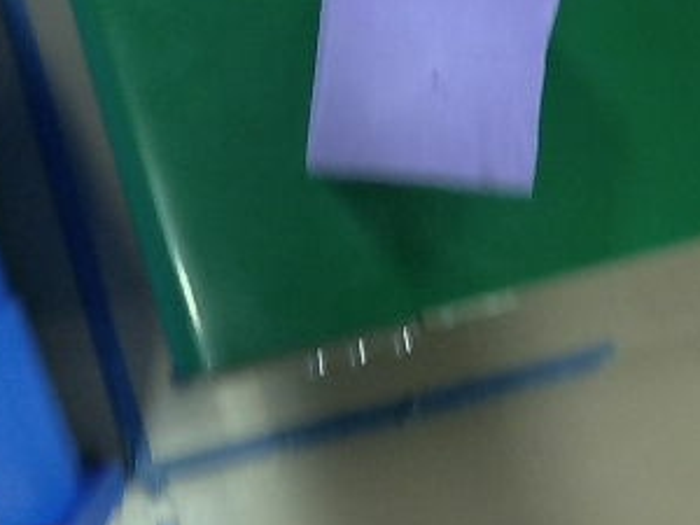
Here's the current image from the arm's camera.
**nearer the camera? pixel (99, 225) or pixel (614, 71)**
Pixel (614, 71) is nearer.

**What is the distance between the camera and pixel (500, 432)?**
0.420 meters, roughly.

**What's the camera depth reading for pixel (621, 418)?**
It's roughly 0.421 meters from the lens.

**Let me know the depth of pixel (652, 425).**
0.421 meters or so.

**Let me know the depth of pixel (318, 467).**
That's 0.421 meters.

